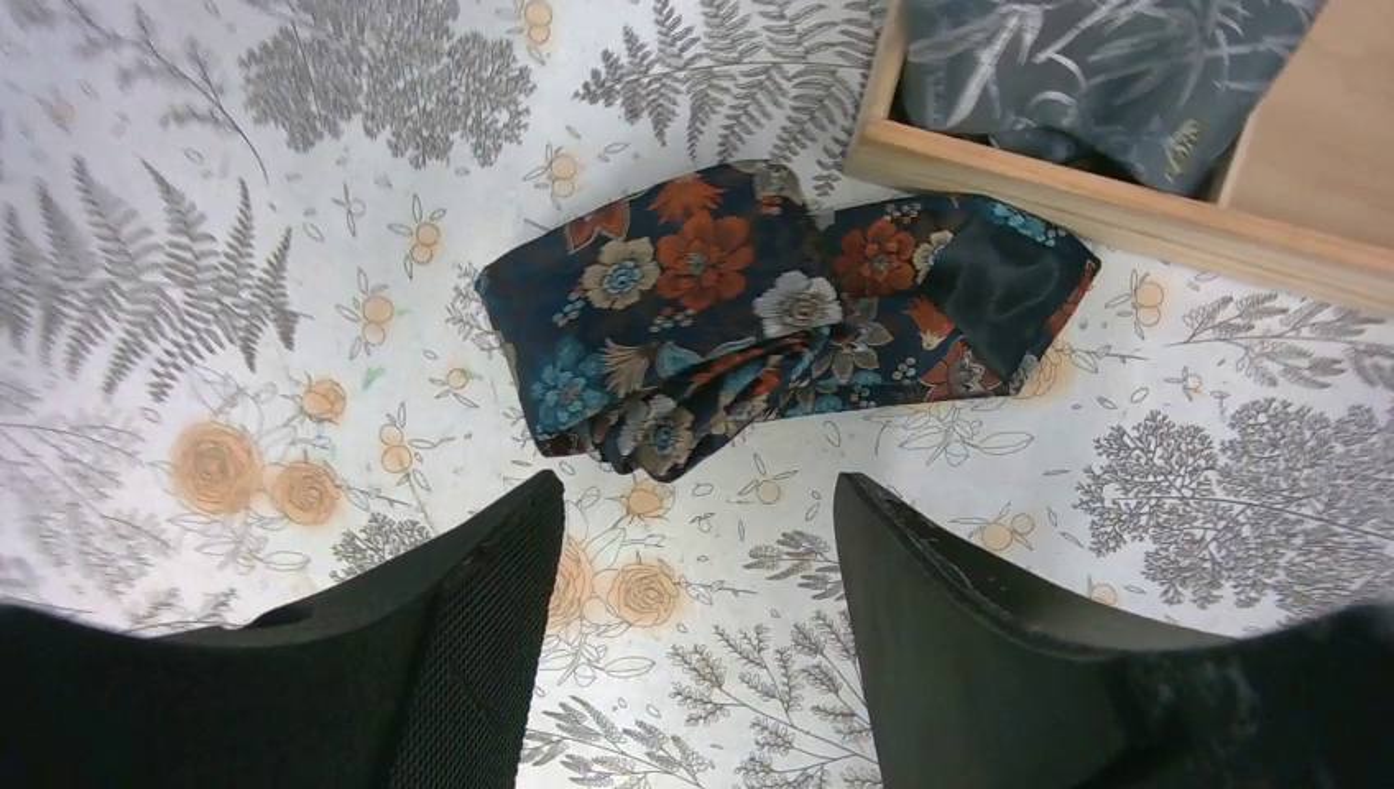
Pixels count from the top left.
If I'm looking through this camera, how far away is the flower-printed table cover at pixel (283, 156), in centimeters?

28.5 centimeters

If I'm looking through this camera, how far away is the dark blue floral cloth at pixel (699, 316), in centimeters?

21.4 centimeters

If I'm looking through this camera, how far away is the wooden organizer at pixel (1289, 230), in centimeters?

21.2 centimeters

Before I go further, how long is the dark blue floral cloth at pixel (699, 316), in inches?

7.7 inches

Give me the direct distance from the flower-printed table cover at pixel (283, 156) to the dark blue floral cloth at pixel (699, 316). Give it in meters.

0.197 meters

